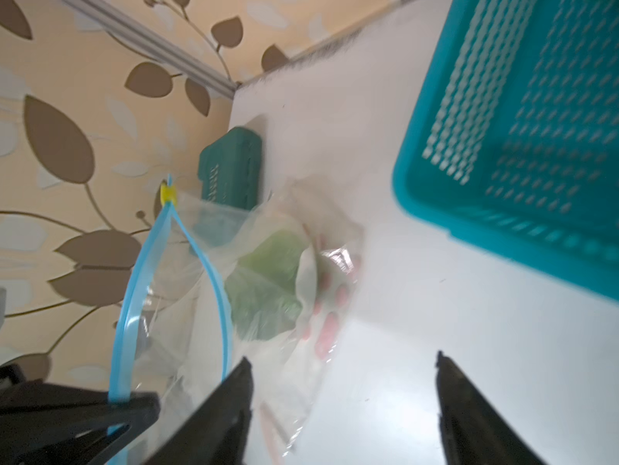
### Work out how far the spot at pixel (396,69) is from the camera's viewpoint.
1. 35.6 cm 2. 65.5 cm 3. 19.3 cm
1

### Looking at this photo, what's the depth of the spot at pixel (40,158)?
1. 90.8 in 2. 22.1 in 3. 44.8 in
2

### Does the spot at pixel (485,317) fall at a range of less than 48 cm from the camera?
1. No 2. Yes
2

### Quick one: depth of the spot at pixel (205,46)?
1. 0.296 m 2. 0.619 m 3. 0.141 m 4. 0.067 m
2

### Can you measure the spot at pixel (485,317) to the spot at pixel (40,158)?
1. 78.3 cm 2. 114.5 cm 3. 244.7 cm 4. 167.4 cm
1

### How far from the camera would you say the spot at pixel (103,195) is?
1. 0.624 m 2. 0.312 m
1

